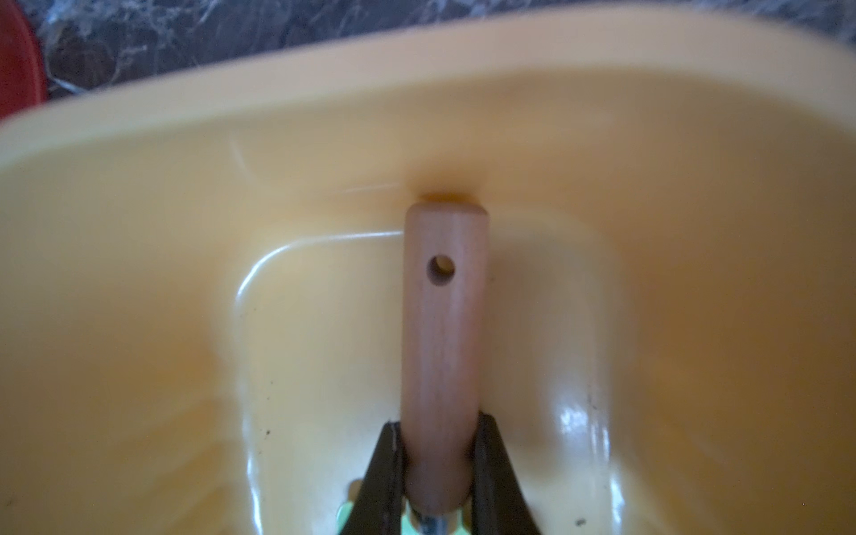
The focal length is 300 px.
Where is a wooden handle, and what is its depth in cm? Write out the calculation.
Pixel: (444, 227)
Edge pixels: (403, 358), (478, 360)
Size in the image = √((478 − 403)² + (360 − 358)²) = 75 px
Real size ≈ 2.0 cm
Distance = focal length × real size / size in the image = 300 × 2.0 / 75 = 8.0 cm
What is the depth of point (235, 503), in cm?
12.1
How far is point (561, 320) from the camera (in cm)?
9.7
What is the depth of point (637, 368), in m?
0.094
